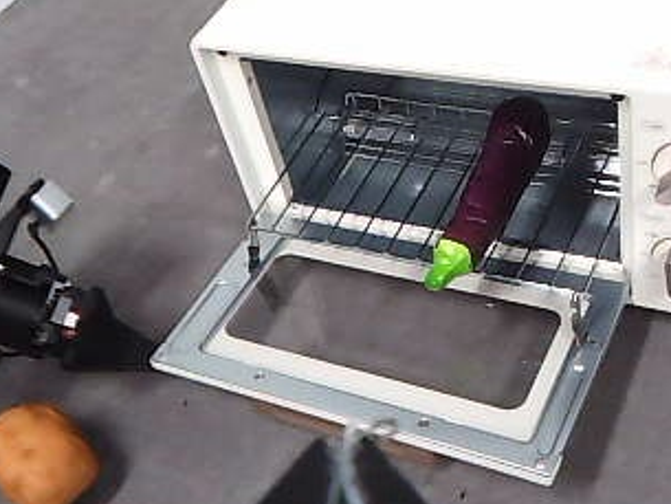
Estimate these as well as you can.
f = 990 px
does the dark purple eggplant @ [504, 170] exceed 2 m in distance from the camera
No
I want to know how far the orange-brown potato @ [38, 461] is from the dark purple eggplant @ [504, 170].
As the crow flies, the orange-brown potato @ [38, 461] to the dark purple eggplant @ [504, 170] is 0.353 m.
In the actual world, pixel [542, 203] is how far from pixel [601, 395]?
Pixel [542, 203] and pixel [601, 395] are 0.140 m apart.
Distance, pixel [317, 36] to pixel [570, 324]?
Going straight from pixel [317, 36] to pixel [570, 324] covers 0.246 m.
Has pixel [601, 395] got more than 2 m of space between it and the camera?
No
